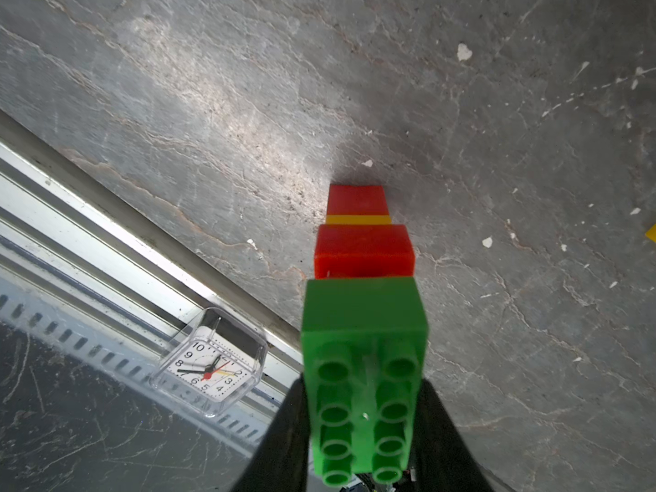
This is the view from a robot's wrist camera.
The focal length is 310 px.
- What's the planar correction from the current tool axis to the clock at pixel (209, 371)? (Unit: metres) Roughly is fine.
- left: 0.11 m and down: 0.10 m
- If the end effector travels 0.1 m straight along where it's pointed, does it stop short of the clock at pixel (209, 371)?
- no
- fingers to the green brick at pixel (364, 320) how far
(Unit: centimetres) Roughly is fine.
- approximately 3 cm
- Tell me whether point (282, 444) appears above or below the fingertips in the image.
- below
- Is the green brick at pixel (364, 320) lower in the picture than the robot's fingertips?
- no
